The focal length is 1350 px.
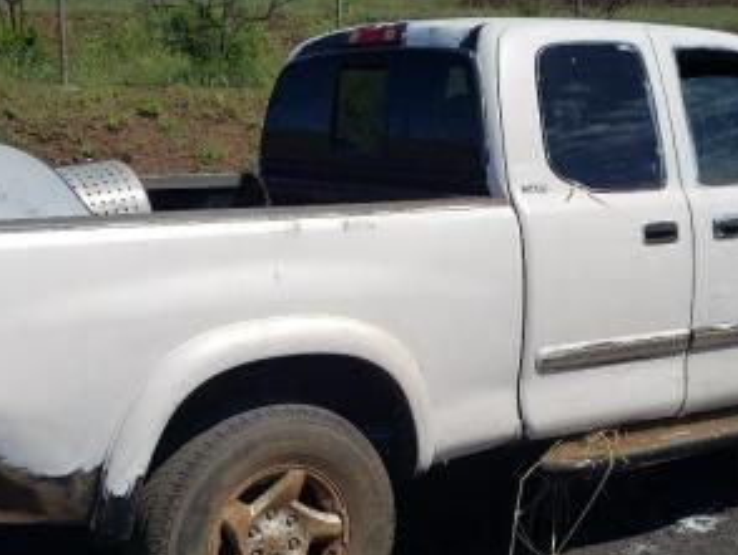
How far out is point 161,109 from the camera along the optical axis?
13.4 metres

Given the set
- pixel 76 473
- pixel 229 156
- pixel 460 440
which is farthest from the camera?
pixel 229 156

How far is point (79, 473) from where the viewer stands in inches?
141

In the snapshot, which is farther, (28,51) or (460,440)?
(28,51)

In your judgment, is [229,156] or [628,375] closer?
[628,375]

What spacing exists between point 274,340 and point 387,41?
162 cm

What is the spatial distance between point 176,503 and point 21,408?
0.52m

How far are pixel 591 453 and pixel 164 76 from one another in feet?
37.4

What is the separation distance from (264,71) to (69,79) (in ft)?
8.81

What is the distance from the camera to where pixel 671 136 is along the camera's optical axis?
4.79 m

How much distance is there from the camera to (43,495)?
139 inches

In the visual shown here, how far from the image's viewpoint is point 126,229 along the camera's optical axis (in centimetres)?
358

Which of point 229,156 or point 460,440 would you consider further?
point 229,156

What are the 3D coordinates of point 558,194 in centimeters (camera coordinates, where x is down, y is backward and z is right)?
(-27, -443, 61)

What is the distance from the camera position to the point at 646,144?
15.5ft

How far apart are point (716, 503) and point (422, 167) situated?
1960 mm

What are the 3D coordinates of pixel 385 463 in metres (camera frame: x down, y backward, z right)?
(0.60, -4.34, 0.05)

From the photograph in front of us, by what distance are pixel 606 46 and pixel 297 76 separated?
4.40 feet

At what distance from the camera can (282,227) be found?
12.6 ft

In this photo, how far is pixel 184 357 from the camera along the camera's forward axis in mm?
3653

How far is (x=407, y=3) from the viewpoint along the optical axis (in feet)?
119

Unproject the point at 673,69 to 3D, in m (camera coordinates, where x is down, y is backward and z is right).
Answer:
(-0.74, -4.90, 1.09)

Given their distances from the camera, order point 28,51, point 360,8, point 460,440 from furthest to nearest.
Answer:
point 360,8 > point 28,51 > point 460,440
